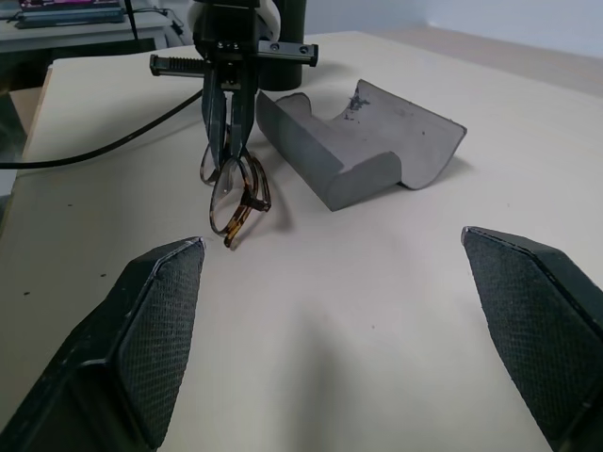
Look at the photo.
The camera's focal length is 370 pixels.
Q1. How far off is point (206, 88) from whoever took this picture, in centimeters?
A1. Approximately 25.0 cm

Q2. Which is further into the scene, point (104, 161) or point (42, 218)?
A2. Point (104, 161)

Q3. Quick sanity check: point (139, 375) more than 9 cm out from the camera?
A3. No

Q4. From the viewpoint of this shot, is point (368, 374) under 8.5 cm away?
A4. No

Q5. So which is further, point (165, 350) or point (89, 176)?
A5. Point (89, 176)

